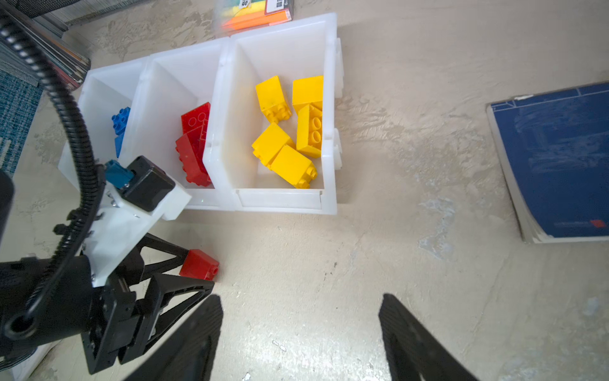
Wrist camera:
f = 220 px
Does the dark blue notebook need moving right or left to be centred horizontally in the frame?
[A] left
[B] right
[A]
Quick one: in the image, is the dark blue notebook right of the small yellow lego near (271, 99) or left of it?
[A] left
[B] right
[B]
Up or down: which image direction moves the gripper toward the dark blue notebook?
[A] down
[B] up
[B]
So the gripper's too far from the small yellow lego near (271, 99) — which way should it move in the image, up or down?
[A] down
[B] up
[B]
